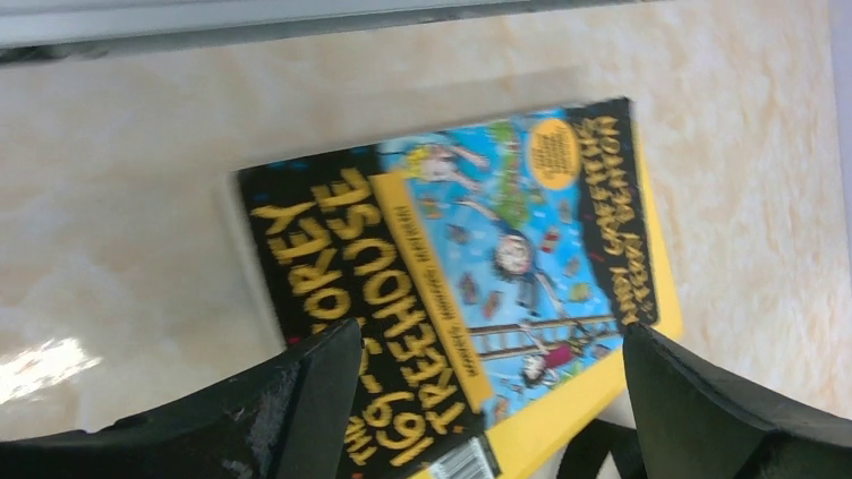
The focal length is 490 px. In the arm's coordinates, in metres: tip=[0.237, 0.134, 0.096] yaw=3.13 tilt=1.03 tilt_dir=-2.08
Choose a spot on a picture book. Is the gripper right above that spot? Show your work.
Picture book: pixel (465, 234)
Going straight down, the gripper lands at: (412, 321)
Offset right in the picture: about 0.023 m
Offset up in the picture: about 0.033 m
Picture right, in the arm's axes = (cos(yaw), sin(yaw)) = (cos(3.13), sin(3.13)) = (-1.000, 0.012)
Picture up, in the arm's axes = (-sin(yaw), cos(yaw)) = (-0.012, -1.000)
Move = offset right * picture right + offset up * picture up = 0.023 * (-1.000, 0.012) + 0.033 * (-0.012, -1.000) = (-0.023, -0.033) m
New position = tip + move = (0.237, 0.134) + (-0.023, -0.033) = (0.214, 0.101) m
Distance to move = sqrt((-0.023)^2 + (-0.033)^2) = 0.040 m
Lined up (within 0.02 m)? 0.040 >= 0.02, so no
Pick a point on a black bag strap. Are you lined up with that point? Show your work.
Black bag strap: pixel (605, 438)
Going straight down, the gripper lands at: (412, 321)
Offset right in the picture: about 0.133 m
Offset up in the picture: about -0.078 m
Picture right, in the arm's axes = (cos(yaw), sin(yaw)) = (cos(3.13), sin(3.13)) = (-1.000, 0.012)
Picture up, in the arm's axes = (-sin(yaw), cos(yaw)) = (-0.012, -1.000)
Move = offset right * picture right + offset up * picture up = 0.133 * (-1.000, 0.012) + (-0.078) * (-0.012, -1.000) = (-0.132, 0.080) m
New position = tip + move = (0.237, 0.134) + (-0.132, 0.080) = (0.105, 0.214) m
Distance to move = sqrt((-0.132)^2 + 0.080^2) = 0.154 m
Lined up (within 0.02 m)? 0.154 >= 0.02, so no
